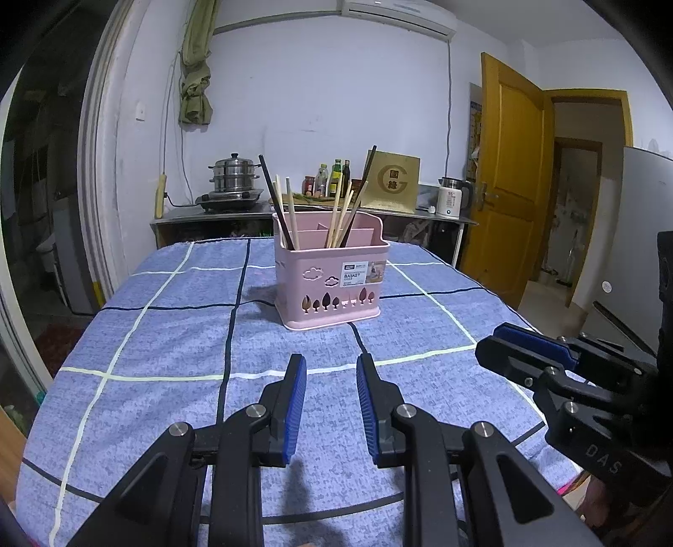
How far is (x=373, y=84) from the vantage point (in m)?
1.30

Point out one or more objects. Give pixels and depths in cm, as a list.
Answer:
- gold box (396,181): 120.9 cm
- blue checked cloth (168,345): 27.3 cm
- kettle (450,200): 128.0 cm
- yellow door (511,185): 133.9 cm
- steamer pot (234,179): 121.8 cm
- pink utensil basket (330,278): 32.8 cm

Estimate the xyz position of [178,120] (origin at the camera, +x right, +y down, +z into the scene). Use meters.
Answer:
(-0.962, -1.080, 1.118)

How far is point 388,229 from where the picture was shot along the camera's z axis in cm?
171.0

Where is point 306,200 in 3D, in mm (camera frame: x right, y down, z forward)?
(-139, -478, 1255)

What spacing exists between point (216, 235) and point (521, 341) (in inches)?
57.30

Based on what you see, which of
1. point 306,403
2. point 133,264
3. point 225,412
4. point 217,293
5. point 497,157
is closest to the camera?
point 225,412

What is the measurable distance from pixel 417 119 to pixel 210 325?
6.035 feet

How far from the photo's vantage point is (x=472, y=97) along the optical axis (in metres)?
1.33

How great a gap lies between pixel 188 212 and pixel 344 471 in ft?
4.68

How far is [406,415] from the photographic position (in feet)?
0.24

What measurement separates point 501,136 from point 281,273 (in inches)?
67.93

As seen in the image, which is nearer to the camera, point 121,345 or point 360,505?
point 360,505

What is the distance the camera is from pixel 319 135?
1.45 metres

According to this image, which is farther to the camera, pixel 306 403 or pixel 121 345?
pixel 121 345

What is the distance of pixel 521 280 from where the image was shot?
5.724 feet

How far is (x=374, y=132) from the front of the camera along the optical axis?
4.813ft

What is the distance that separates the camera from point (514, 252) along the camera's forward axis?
62.61 inches
